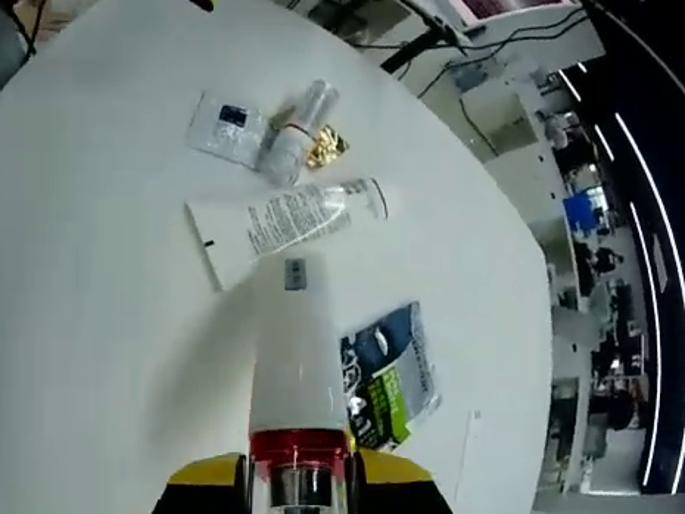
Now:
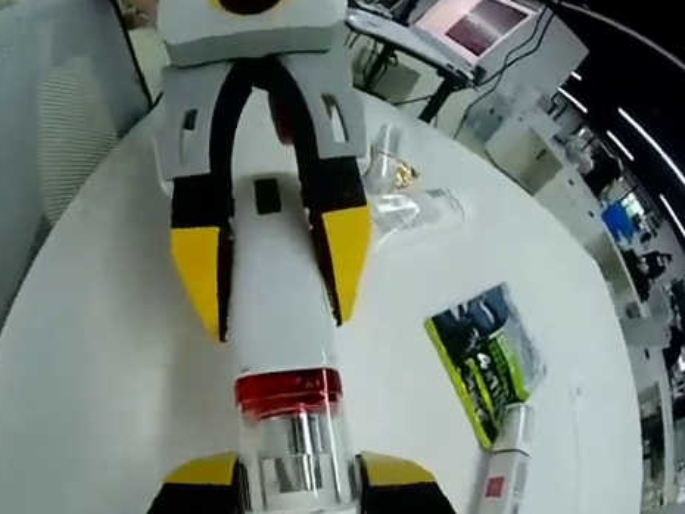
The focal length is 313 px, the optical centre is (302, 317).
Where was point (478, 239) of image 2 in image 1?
[401, 240]
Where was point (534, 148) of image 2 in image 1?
[512, 113]
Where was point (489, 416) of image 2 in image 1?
hidden
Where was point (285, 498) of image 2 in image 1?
moved
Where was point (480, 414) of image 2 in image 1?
hidden
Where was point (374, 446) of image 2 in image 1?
hidden
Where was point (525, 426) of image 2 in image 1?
hidden
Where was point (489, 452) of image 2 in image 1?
hidden
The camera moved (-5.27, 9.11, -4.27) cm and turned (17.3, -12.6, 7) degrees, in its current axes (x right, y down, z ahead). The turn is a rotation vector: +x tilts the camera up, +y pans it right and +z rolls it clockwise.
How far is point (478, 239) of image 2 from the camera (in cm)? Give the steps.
Same point in image 1: (401, 240)
Lens distortion: too large to triangulate
Depth: about 33.4 cm
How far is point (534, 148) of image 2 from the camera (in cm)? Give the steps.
Same point in image 1: (512, 113)
Lens distortion: too large to triangulate
Depth: about 230.7 cm
